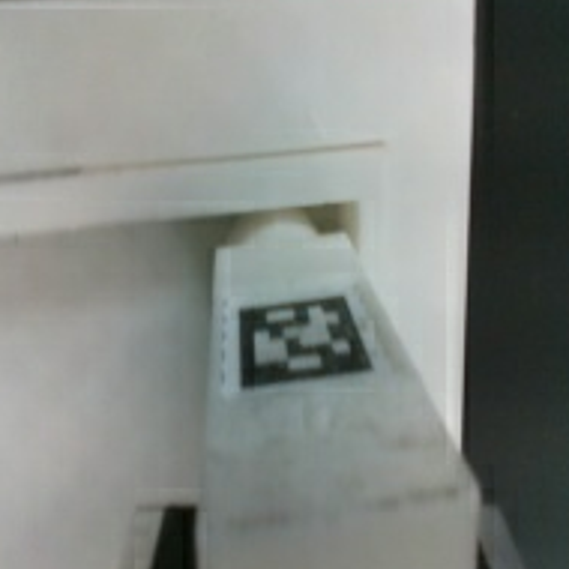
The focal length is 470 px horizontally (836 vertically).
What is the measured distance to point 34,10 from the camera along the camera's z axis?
0.100 meters

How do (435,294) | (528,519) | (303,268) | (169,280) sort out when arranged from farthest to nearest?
1. (528,519)
2. (169,280)
3. (435,294)
4. (303,268)

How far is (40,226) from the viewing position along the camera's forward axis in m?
0.105

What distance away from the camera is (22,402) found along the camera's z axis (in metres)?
0.138

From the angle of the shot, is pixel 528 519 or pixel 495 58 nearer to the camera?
pixel 495 58

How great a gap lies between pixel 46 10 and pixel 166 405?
0.229 ft

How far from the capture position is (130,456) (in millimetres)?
144

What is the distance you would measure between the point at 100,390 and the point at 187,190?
0.055 m

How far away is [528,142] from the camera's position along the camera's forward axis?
14.2cm

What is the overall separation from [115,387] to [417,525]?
0.105 metres

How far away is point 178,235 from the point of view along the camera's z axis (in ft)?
0.443

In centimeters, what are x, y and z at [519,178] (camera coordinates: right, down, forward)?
(7.1, -1.8, 14.3)

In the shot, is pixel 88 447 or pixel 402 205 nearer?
pixel 402 205

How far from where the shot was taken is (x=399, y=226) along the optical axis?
113 mm

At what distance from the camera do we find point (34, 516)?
0.144 meters

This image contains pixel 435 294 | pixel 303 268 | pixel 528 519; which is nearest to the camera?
pixel 303 268

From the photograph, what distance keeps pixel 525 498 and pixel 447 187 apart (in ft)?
0.274

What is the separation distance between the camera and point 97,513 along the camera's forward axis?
0.479 ft

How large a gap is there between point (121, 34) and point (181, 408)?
6.6 cm

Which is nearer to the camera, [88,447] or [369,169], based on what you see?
[369,169]

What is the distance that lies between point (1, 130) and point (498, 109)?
0.129 m

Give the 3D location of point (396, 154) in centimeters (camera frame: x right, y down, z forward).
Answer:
(2.6, -1.7, 11.0)

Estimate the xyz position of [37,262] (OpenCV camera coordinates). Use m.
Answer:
(-0.069, -0.004, 0.133)
